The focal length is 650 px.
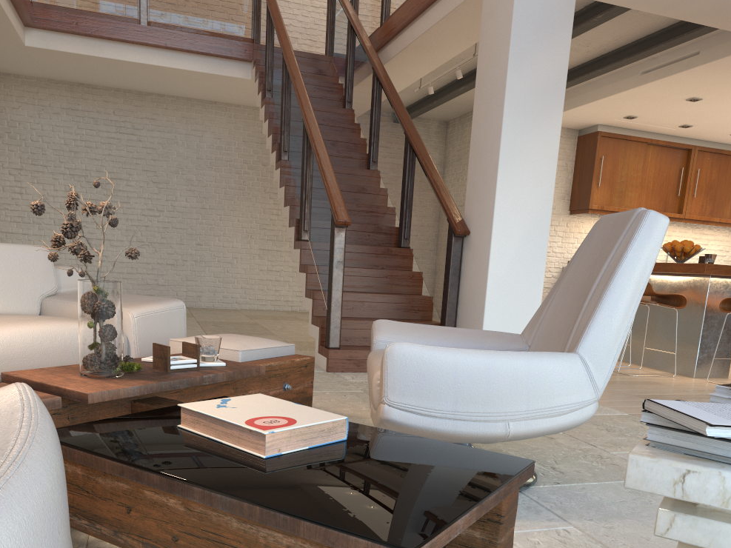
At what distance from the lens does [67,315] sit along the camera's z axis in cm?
331

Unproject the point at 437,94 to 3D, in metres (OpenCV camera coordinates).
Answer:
(0.94, -2.30, 9.07)

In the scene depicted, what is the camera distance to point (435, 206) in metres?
5.26

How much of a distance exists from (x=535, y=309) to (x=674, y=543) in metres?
2.87

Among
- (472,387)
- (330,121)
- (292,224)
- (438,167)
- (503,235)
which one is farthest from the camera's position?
(438,167)

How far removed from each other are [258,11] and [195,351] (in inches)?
276

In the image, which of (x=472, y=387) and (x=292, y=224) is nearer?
(x=472, y=387)

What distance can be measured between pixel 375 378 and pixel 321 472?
2.85 feet

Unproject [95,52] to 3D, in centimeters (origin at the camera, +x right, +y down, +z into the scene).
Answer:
(-302, -242, 781)

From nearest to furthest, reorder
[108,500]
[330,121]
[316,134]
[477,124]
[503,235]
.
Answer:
[108,500], [503,235], [477,124], [316,134], [330,121]

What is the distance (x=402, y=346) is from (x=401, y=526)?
94cm

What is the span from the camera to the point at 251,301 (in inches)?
386

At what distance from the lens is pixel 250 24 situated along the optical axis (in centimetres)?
832

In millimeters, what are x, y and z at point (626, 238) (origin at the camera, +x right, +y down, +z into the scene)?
(868, -112, 2204)

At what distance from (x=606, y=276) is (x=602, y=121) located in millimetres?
7531

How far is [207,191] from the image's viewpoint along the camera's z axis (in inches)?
377

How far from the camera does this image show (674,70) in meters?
6.97

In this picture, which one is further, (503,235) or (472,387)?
(503,235)

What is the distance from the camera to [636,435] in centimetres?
315

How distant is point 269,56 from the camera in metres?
7.38

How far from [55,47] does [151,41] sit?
103 centimetres

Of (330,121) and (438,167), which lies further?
(438,167)

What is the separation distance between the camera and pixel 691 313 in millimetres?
5414
